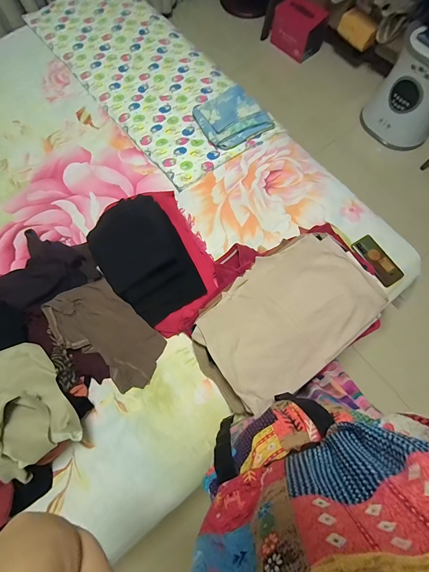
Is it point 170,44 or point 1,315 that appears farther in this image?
point 170,44

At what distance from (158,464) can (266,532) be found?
20.74 inches

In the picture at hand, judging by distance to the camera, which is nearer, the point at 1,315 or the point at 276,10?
the point at 1,315

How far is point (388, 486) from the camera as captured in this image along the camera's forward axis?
0.787 ft

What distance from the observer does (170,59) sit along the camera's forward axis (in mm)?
1074

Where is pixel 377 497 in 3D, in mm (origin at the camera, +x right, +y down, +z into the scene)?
(142, 185, 242)

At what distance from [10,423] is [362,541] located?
629mm

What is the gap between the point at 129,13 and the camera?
3.767 feet

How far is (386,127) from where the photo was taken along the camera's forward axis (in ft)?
5.120

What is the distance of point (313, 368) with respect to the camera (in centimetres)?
65.5

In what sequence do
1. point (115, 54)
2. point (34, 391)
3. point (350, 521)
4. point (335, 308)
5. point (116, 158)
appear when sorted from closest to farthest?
1. point (350, 521)
2. point (34, 391)
3. point (335, 308)
4. point (116, 158)
5. point (115, 54)

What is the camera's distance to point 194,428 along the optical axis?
0.706m

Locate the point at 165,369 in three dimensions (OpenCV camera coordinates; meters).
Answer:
(-0.132, 0.224, 0.747)

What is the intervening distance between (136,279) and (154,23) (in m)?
1.133

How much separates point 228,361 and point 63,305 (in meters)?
0.466

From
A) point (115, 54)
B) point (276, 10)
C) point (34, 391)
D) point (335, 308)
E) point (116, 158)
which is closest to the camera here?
point (34, 391)

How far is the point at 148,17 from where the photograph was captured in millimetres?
1146

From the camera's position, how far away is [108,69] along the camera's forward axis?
1053 mm

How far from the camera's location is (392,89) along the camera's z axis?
141.6 cm

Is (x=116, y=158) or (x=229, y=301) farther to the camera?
(x=116, y=158)

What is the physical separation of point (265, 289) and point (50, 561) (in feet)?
1.923

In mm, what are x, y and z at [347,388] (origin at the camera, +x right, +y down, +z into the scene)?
(291, 224, 605)

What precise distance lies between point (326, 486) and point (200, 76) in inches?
50.21
